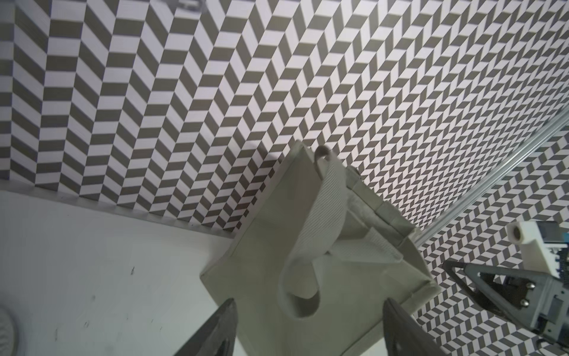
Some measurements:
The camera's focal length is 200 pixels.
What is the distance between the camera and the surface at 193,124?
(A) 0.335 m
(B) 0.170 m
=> (A) 0.335 m
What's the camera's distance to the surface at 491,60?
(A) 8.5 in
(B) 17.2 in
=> (B) 17.2 in
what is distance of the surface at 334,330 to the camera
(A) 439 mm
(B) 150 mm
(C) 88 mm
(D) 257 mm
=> (D) 257 mm
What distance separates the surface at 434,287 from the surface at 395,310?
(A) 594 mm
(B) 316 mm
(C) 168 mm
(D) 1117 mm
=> (C) 168 mm
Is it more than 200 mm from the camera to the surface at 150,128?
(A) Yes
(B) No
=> (A) Yes
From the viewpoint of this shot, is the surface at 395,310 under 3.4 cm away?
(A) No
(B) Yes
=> (A) No
